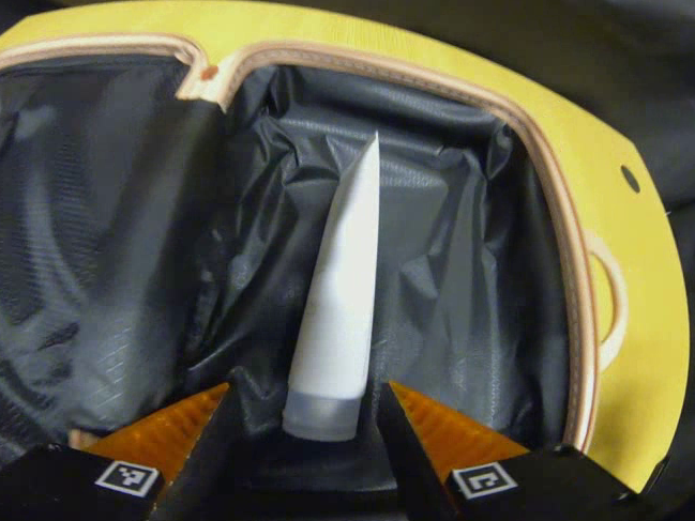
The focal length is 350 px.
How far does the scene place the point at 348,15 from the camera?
306 millimetres

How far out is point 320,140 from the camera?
0.709ft

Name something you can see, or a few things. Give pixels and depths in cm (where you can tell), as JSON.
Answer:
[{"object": "white tube", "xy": [342, 310]}, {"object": "suitcase", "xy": [577, 289], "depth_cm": 15.7}]

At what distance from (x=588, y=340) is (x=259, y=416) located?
0.18 m

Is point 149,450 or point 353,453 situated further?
point 353,453

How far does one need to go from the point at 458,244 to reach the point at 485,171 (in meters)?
0.08

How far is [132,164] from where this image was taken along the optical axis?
0.430ft

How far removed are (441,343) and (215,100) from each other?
202 millimetres

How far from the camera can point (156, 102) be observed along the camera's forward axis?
14.5 centimetres

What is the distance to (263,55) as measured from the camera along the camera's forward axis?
0.16 m

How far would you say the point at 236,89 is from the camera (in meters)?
0.16

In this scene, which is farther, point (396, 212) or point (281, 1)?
point (281, 1)

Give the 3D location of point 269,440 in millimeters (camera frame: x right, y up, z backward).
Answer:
(-39, -108, -151)

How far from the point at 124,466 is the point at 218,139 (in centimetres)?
16.1

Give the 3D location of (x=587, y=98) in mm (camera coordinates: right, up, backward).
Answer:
(406, 294, -394)

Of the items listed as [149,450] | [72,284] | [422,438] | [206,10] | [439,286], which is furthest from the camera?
[206,10]

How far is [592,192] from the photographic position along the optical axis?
0.33 meters

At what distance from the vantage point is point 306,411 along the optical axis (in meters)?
0.14
